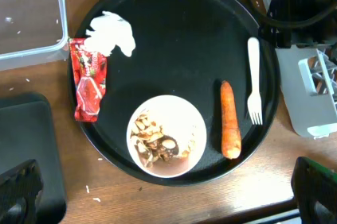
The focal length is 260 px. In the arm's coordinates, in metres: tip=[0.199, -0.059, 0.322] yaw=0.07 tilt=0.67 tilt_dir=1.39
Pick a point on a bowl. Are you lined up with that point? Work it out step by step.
Bowl: at (168, 135)
Spot straight below the gripper: (129, 141)
Error right in the image: about 0.061 m
Error up in the image: about 0.008 m
Image right, in the arm's axes = (cos(yaw), sin(yaw)) = (cos(0.07), sin(0.07)) = (0.998, 0.070)
Image up, in the arm's axes = (-sin(yaw), cos(yaw)) = (-0.070, 0.998)
Move = error right * image right + error up * image up = 0.061 * (0.998, 0.070) + 0.008 * (-0.070, 0.998) = (0.060, 0.012) m
New position = tip + move = (0.199, -0.059) + (0.060, 0.012) = (0.259, -0.047) m
Length of the move = sqrt(0.060^2 + 0.012^2) = 0.061 m
Lined up (within 0.02 m)? 0.061 >= 0.02, so no
